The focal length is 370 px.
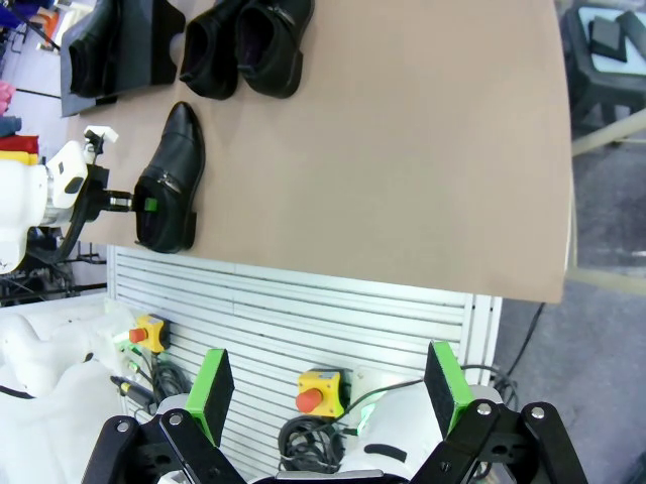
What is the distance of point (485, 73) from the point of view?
40.6 cm

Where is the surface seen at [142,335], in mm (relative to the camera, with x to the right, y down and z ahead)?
(-451, 215, 830)

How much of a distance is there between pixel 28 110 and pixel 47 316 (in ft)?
12.04

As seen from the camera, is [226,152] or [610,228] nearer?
[226,152]

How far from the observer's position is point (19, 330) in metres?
0.66

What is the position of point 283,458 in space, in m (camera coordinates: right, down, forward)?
(-0.086, 0.450, 0.702)

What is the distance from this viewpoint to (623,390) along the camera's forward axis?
3.214ft

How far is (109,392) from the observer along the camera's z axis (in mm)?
1023

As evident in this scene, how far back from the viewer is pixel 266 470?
2.569 feet

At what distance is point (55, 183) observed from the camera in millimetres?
404

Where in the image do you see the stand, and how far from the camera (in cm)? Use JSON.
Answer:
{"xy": [156, 49], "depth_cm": 58.4}

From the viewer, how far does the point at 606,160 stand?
1.02 m

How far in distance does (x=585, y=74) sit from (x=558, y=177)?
0.61 metres

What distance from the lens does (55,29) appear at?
2873 mm

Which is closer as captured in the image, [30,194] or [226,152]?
[30,194]

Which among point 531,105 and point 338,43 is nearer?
point 531,105

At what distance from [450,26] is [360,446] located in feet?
1.97

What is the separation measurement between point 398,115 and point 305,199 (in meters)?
0.18
